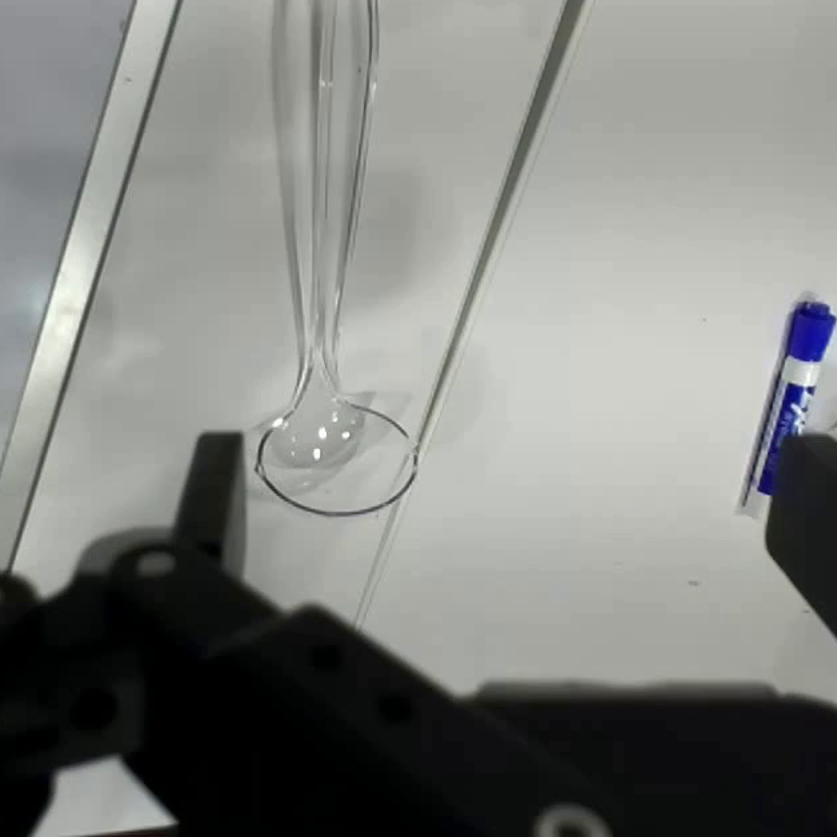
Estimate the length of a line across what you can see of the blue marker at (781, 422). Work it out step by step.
Actual span ≈ 11.2 cm
Opposite edges: (758, 501), (819, 302)
Span in pixels = √((819 - 758)² + (501 - 302)²) = 208 px
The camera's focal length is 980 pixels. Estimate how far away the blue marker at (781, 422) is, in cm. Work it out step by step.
Depth = focal length × actual span / span in pixels = 980 × 11.2 / 208 = 52.8 cm
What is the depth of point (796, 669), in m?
0.630
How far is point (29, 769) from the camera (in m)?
0.112
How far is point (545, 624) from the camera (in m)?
0.495
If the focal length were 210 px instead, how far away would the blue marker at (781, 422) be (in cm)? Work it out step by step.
Depth = focal length × actual span / span in pixels = 210 × 11.2 / 208 = 11.3 cm
